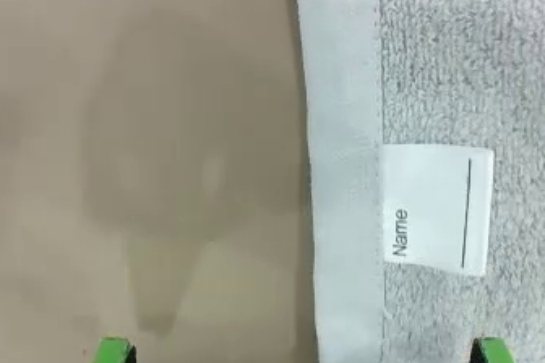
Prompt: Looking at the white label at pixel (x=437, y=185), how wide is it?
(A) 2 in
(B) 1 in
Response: B

